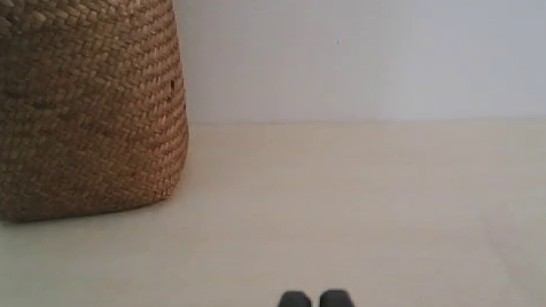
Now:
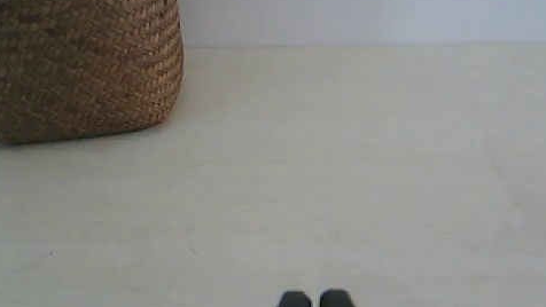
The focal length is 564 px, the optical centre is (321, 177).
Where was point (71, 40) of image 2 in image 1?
[82, 124]
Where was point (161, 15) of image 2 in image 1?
[168, 99]
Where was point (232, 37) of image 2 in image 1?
[235, 114]
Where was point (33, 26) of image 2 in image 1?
[47, 112]
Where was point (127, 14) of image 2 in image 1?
[137, 99]
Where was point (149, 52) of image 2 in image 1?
[156, 133]
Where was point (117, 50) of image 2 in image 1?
[126, 133]
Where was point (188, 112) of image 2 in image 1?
[191, 189]
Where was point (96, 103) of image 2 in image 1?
[103, 182]
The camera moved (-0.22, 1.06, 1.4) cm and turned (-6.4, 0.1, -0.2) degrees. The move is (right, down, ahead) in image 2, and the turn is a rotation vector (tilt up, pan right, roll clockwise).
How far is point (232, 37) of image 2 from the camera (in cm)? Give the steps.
Match in image 1: (235, 114)
Lens distortion: small
Corrected for the turn = (235, 114) rotated by (6.4, -0.1, 0.2) degrees = (233, 49)
Disparity in y = 49 - 37 = 12 px
Pixels from centre = 49 - 177 = -128 px
Depth = (focal length * move down - pixels from centre * move ahead) / disparity = (564 * 1.06 - (-128) * 1.4) / 12 = (597.84 - (-179.2)) / 12 = 777.04 / 12 = 64.8 cm
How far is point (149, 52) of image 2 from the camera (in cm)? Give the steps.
Match in image 1: (156, 133)
Lens distortion: small
Corrected for the turn = (156, 133) rotated by (6.4, -0.1, 0.2) degrees = (153, 68)
Disparity in y = 68 - 52 = 16 px
Pixels from centre = 68 - 177 = -109 px
Depth = (focal length * move down - pixels from centre * move ahead) / disparity = (564 * 1.06 - (-109) * 1.4) / 16 = (597.84 - (-152.6)) / 16 = 750.44 / 16 = 46.9 cm
